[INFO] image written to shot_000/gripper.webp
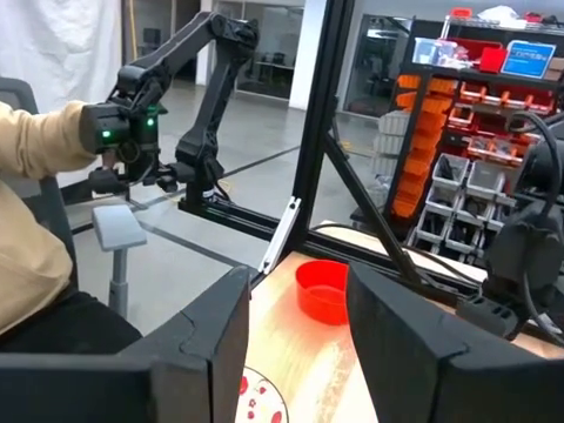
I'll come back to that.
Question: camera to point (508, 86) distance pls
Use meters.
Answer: That's 2.3 metres.

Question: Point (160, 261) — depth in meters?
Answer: It's roughly 2.3 metres from the lens.

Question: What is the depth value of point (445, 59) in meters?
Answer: About 2.9 metres from the camera.

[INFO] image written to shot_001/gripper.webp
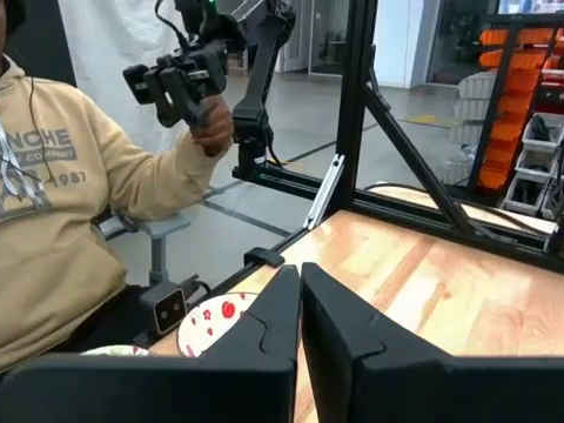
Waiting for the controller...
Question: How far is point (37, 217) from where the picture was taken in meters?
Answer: About 0.5 metres.

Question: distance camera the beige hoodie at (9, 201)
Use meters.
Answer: 0.5 metres.

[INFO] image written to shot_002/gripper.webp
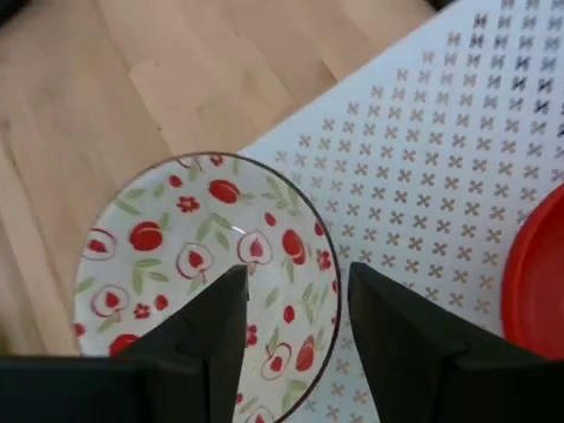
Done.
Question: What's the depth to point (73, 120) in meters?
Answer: 0.5 metres or so.

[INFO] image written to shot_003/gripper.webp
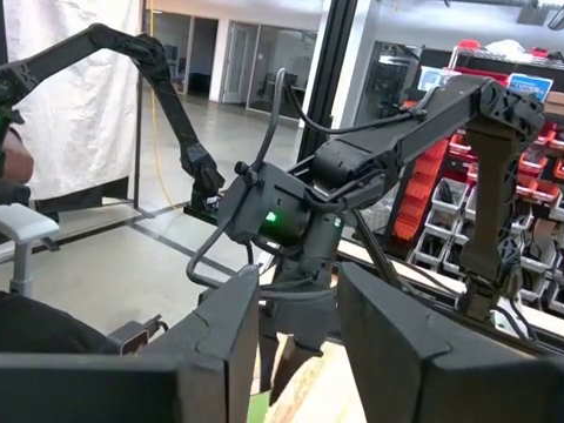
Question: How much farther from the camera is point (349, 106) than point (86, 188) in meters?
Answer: 2.6 metres behind.

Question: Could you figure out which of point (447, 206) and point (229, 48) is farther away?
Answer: It's point (229, 48).

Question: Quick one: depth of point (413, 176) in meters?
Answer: Point (413, 176) sits about 3.1 metres away.

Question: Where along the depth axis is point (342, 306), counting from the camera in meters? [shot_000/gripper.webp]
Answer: Somewhere near 0.6 metres.

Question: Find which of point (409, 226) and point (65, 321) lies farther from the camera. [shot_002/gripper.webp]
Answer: Point (65, 321) is further.

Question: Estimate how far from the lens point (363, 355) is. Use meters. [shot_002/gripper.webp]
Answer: 0.1 metres, roughly.

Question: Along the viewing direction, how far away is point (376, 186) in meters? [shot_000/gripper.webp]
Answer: About 3.3 metres.

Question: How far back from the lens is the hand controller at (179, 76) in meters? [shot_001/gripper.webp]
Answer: 0.5 metres.

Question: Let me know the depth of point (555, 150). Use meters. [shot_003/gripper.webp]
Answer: Depth: 2.2 metres.

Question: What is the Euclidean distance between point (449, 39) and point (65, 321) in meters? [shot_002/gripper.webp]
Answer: About 0.5 metres.

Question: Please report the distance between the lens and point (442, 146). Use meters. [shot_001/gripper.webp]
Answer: I'd estimate 3.7 metres.

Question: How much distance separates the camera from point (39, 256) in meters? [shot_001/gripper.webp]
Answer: Roughly 0.5 metres from the viewpoint.

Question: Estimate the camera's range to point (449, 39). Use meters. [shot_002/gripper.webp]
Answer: Approximately 0.2 metres.

